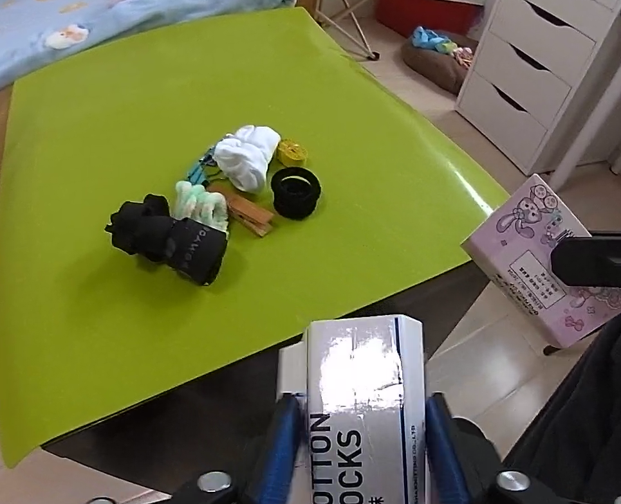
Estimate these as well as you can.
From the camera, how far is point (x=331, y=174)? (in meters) 0.332 meters
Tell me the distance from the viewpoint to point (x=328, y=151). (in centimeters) 35.2 centimeters
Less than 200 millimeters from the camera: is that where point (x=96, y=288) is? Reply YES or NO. NO
